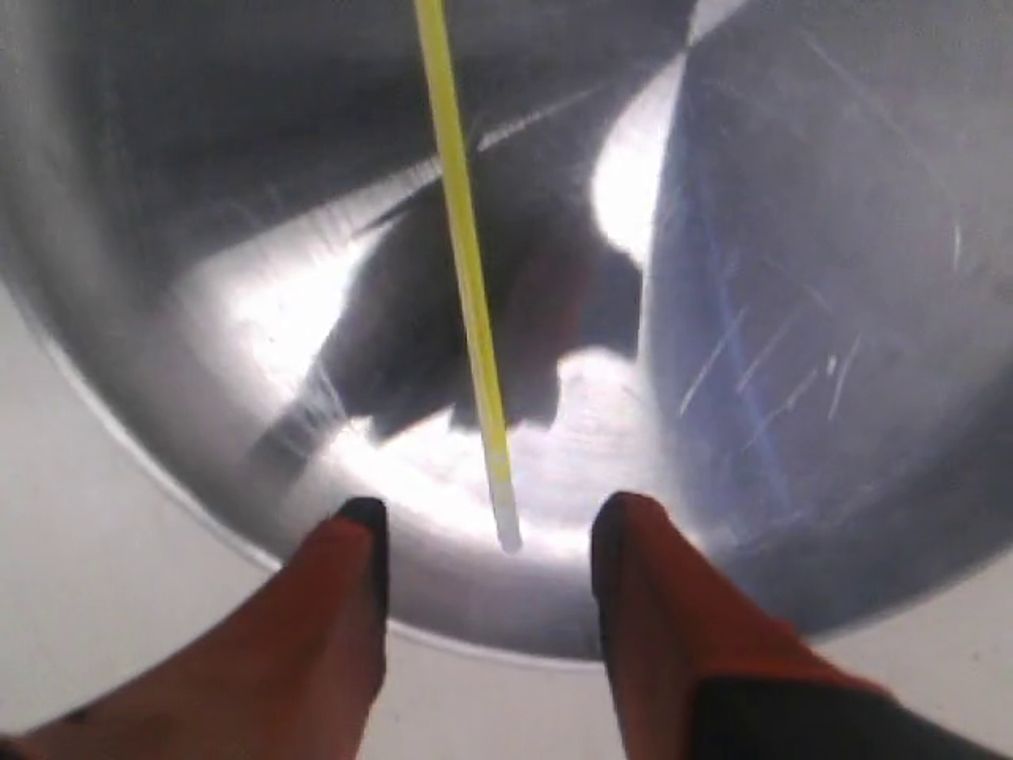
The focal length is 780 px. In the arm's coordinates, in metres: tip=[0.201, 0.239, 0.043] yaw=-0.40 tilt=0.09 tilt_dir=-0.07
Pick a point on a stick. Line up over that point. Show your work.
Stick: pixel (461, 238)
Spot straight below the gripper: (477, 419)
Gap right in the image ≈ -0.004 m
Gap up in the image ≈ 0.040 m
Image right, in the arm's axes = (cos(yaw), sin(yaw)) = (cos(-0.40), sin(-0.40)) = (0.921, -0.389)
Image up, in the arm's axes = (-sin(yaw), cos(yaw)) = (0.389, 0.921)
Move = gap right × image right + gap up × image up = -0.004 × (0.921, -0.389) + 0.040 × (0.389, 0.921) = (0.012, 0.038) m
Goal = tip + move = (0.201, 0.239) + (0.012, 0.038) = (0.213, 0.277) m
Distance to move = √(0.012² + 0.038²) = 0.040 m
Lined up before moving (within 0.02 m)? 0.040 ≥ 0.02, so no
